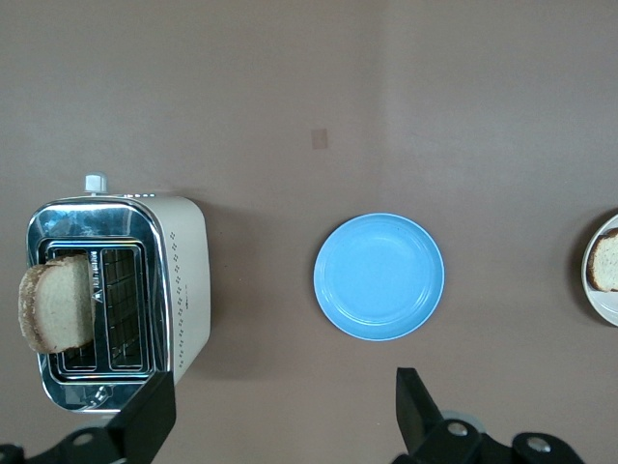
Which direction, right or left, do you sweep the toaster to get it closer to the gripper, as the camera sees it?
Right.
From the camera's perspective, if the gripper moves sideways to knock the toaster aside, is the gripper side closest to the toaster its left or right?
Left.
